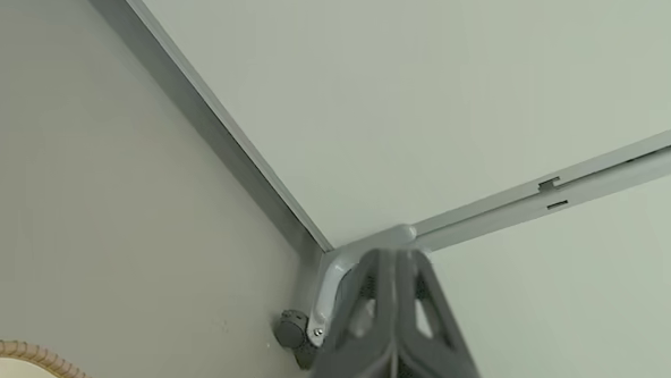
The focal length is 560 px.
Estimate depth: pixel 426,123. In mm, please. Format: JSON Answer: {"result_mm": 857}
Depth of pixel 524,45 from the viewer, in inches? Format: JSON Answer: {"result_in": 30.3}
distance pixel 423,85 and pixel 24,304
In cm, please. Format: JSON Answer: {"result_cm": 57.5}
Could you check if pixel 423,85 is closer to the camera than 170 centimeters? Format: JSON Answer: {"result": true}
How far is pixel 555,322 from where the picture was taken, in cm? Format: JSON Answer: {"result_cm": 107.9}
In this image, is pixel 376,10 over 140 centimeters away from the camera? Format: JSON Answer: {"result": false}
